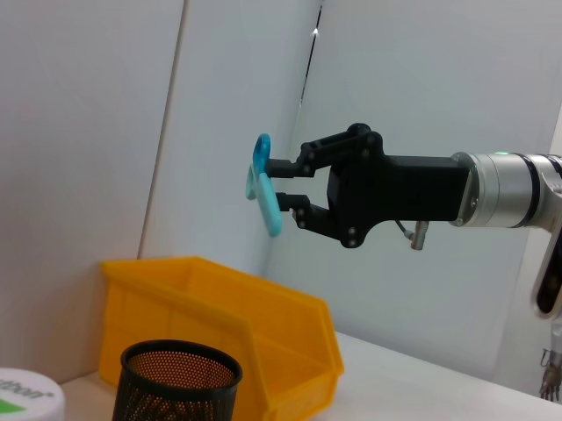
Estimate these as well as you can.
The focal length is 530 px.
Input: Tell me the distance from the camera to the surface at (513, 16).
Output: 0.786 m
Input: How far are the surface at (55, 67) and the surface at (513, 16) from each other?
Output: 0.654 m
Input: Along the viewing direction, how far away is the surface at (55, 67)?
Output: 0.429 m
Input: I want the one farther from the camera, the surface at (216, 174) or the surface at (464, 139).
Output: The surface at (464, 139)
